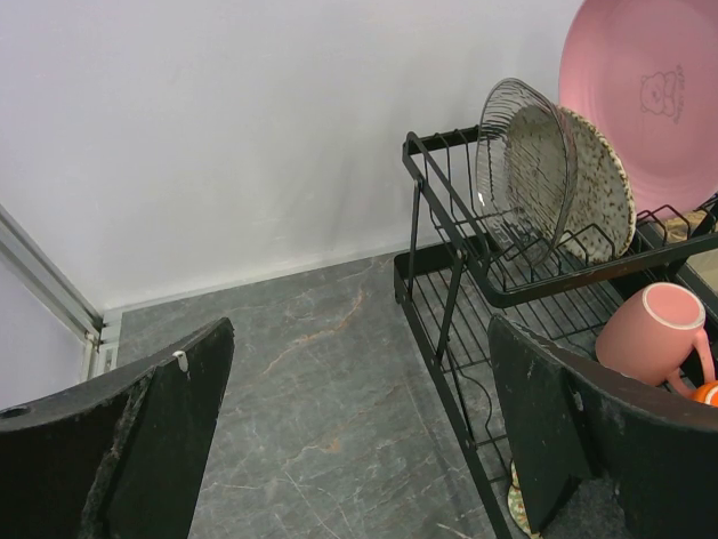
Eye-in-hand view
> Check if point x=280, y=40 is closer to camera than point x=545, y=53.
Yes.
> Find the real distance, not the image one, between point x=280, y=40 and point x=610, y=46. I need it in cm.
The distance is about 31.3 cm.
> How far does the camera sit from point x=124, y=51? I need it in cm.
Maybe 43.5 cm.
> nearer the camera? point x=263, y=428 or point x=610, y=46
Point x=610, y=46 is closer to the camera.
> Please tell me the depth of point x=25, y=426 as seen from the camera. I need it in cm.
Maybe 6.3 cm.
